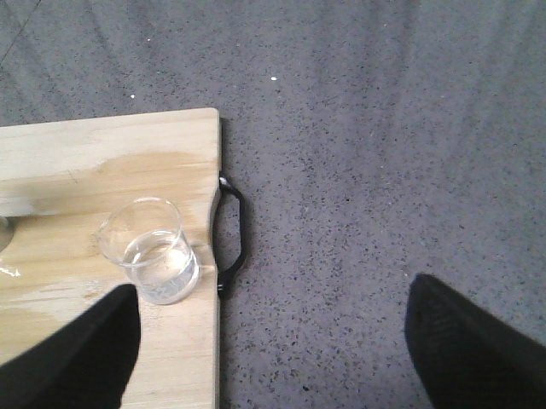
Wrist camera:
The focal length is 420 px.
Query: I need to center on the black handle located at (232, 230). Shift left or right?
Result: That's left.
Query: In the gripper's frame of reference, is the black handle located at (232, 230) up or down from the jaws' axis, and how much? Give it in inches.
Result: Shift 2.8 in down.
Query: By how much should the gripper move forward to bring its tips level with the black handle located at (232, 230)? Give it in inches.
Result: The black handle located at (232, 230): 8.0 in.
